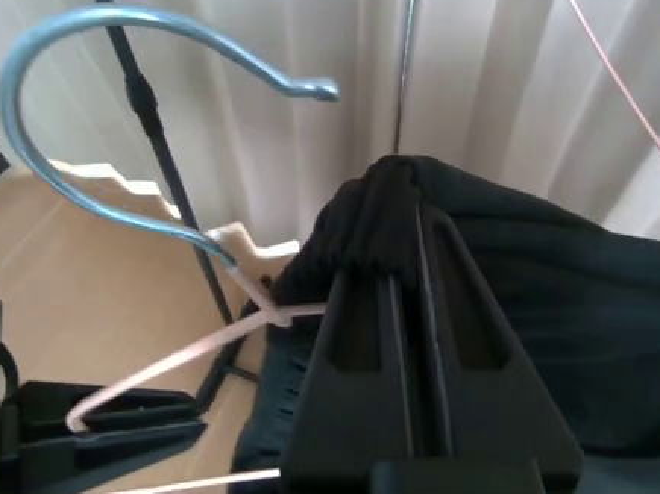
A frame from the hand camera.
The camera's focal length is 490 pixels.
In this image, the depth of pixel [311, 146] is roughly 101.1 centimetres.
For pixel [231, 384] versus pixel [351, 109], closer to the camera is pixel [351, 109].
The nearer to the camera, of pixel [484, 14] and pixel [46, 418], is pixel [46, 418].
